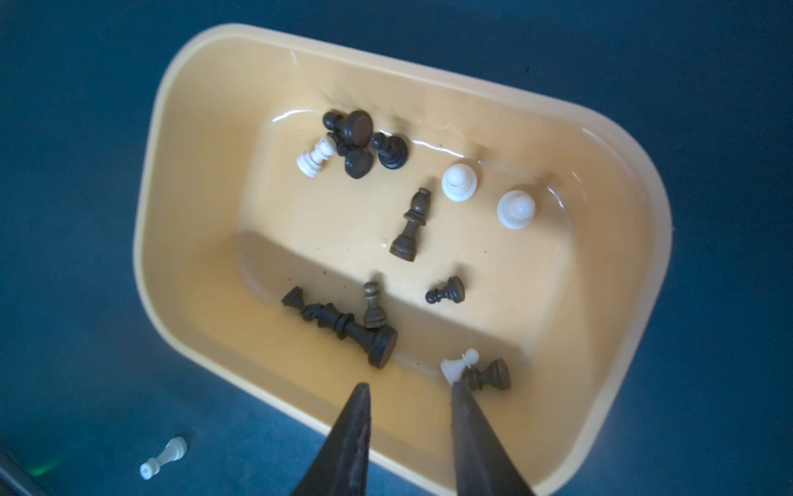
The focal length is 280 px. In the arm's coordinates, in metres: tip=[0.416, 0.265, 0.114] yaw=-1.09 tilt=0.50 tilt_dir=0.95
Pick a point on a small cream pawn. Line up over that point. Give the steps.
Small cream pawn: pixel (452, 367)
Going straight down, the gripper lands at: (436, 322)
Offset right in the image ≈ 0.012 m
Offset up in the image ≈ -0.024 m
Image right, in the arm's axes = (cos(yaw), sin(yaw)) = (cos(-1.09), sin(-1.09)) = (0.462, -0.887)
Image up, in the arm's axes = (-sin(yaw), cos(yaw)) = (0.887, 0.462)
Move = offset right * image right + offset up * image up = 0.012 * (0.462, -0.887) + (-0.024) * (0.887, 0.462) = (-0.016, -0.022) m
Goal = tip + move = (0.416, 0.265) + (-0.016, -0.022) = (0.400, 0.243) m
Distance to move = sqrt((-0.016)^2 + (-0.022)^2) = 0.027 m
Lined up to begin with (within 0.02 m)? 0.027 >= 0.02, so no
